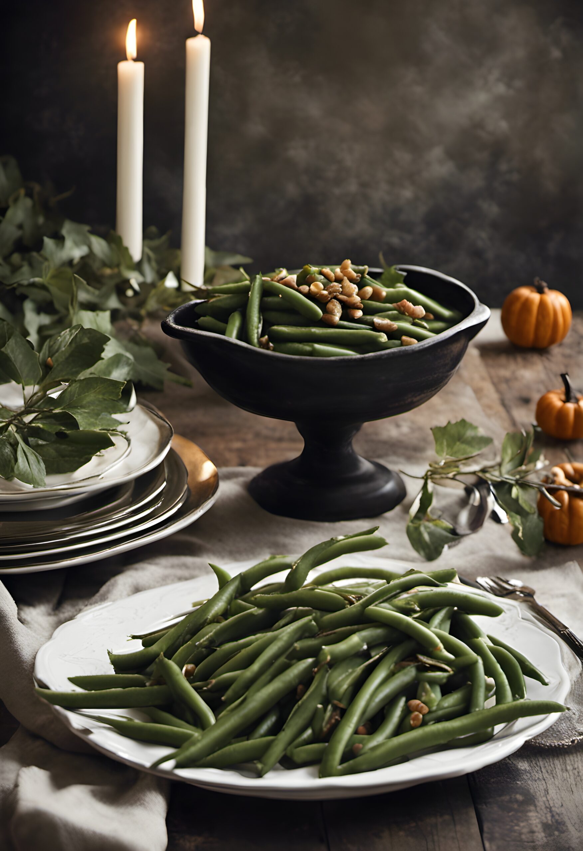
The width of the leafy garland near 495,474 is 10 cm.
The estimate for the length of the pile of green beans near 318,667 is 24 cm.
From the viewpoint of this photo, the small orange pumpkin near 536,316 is 128 cm away.
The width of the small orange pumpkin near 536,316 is 7 cm.
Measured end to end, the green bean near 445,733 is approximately 12 cm.
